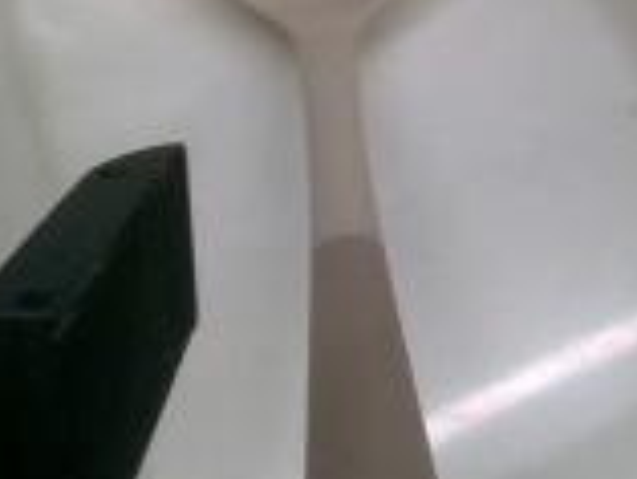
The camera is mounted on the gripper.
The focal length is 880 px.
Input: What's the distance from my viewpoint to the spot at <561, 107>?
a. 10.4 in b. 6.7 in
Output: a.
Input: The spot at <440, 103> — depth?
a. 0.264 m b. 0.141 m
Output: a.
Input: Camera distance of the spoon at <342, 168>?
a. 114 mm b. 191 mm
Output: b.
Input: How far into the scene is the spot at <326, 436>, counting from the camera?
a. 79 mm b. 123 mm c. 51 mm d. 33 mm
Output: b.
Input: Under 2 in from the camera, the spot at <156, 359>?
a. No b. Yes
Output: a.
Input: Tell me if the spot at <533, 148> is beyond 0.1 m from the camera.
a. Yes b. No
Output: a.
